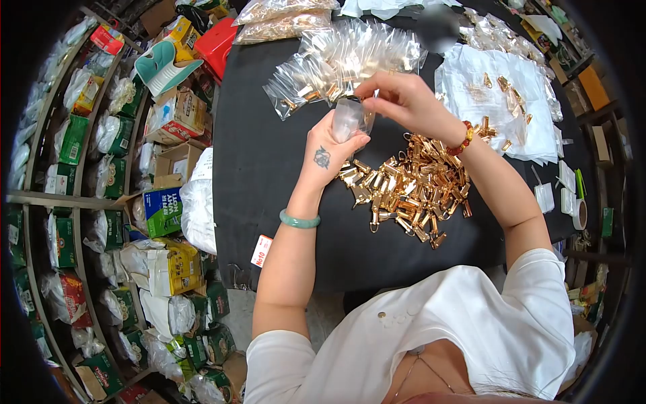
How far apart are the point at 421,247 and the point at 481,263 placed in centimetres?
14.4

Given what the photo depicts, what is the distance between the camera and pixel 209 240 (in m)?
0.413

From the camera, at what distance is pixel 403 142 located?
331 millimetres

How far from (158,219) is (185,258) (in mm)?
225

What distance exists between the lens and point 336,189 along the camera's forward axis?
336 millimetres

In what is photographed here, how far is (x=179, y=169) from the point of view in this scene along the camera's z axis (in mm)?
1113

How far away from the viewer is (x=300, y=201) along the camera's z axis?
0.939 feet

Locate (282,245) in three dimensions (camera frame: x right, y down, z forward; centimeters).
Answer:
(-5.7, 4.9, 28.5)

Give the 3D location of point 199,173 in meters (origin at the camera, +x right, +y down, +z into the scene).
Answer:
(-0.278, -0.084, 0.405)

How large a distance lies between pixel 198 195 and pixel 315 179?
0.889 ft

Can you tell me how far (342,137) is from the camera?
0.268 meters

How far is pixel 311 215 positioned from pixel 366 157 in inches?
5.35

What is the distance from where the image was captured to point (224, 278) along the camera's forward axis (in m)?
0.354

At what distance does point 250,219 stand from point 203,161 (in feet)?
0.694

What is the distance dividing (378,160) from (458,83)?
0.837ft

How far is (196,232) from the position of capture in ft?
1.330

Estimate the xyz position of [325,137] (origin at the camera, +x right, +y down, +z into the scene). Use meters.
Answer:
(0.004, -0.098, 0.264)

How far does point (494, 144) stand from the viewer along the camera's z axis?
0.955 ft
